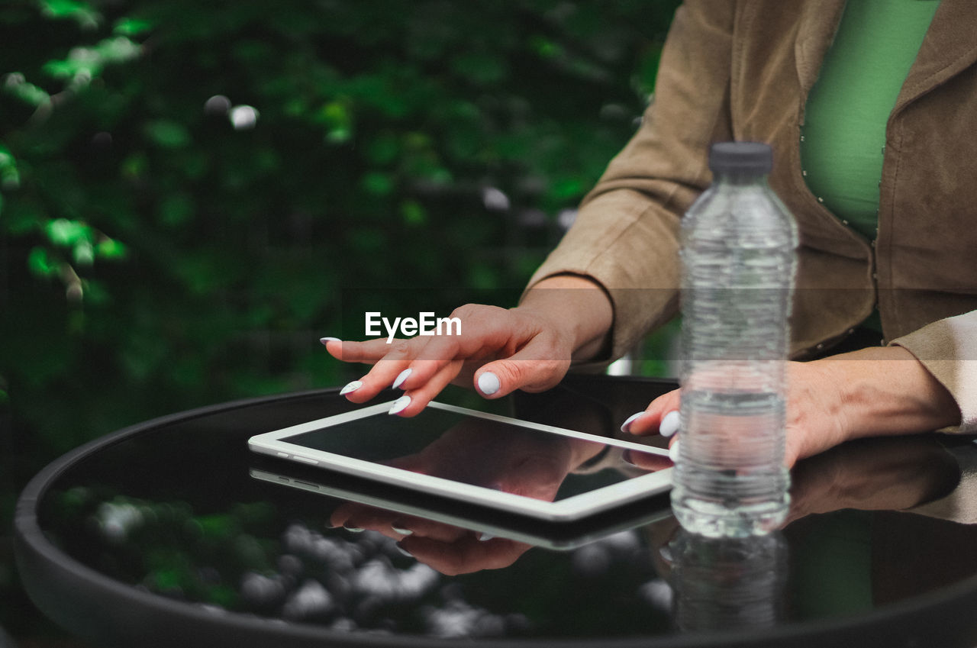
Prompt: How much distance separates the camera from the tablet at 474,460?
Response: Around 89.1 centimetres

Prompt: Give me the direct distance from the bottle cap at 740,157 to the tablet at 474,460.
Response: Around 25.9 centimetres

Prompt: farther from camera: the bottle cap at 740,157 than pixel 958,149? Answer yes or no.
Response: No

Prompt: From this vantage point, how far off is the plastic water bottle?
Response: Around 76.5 centimetres

